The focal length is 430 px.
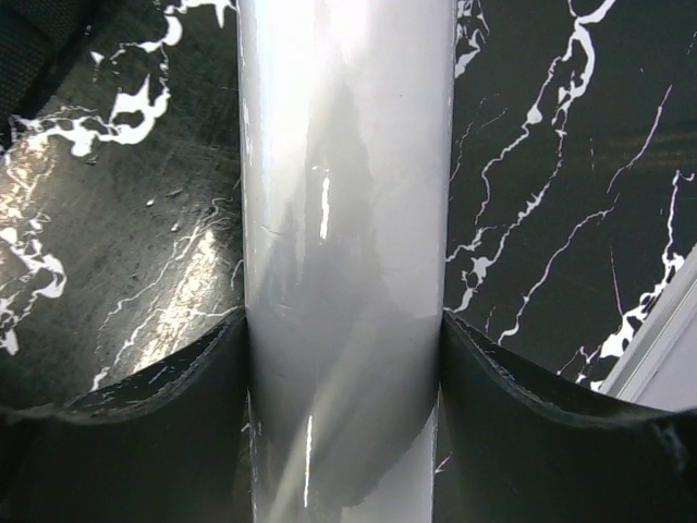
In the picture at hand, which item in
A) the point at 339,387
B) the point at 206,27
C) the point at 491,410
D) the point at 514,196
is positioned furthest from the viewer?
the point at 514,196

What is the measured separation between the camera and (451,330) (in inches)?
4.95

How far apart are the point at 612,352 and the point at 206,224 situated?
0.206 metres

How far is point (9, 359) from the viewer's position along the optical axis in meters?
0.169

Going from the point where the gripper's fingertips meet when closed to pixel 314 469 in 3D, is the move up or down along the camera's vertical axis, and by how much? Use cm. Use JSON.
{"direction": "down", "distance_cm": 3.7}

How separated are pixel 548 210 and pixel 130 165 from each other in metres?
0.178

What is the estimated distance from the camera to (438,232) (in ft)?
0.386

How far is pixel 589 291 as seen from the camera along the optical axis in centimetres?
20.7

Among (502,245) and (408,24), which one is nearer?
(408,24)

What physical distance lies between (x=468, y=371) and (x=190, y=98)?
0.139 meters

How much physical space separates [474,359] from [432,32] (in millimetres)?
81

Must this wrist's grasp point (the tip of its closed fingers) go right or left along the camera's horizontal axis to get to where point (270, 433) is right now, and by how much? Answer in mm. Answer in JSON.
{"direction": "left", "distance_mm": 22}

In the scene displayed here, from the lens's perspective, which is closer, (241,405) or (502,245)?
(241,405)

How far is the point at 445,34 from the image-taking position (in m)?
0.109

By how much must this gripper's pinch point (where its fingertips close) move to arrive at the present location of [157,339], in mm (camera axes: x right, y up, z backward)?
(-80, -11, -29)

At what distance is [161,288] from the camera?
0.174m

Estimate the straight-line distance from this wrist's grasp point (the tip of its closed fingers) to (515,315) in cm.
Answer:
9.6

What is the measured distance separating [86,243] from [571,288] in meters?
0.214

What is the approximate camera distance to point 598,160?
193 mm

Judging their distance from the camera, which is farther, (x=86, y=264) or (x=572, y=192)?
(x=572, y=192)

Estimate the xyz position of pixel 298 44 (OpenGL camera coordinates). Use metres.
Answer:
(-0.013, 0.052, -0.100)

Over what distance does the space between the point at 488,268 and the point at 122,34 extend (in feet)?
0.570

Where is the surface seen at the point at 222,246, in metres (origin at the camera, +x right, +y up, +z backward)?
(-0.053, 0.008, -0.174)

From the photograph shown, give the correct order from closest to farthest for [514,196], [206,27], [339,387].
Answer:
[339,387]
[206,27]
[514,196]

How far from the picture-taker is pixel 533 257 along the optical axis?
198 millimetres

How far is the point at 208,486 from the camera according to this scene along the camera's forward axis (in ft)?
0.317

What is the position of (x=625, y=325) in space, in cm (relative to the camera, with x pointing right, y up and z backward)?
(13.9, -3.0, -21.4)
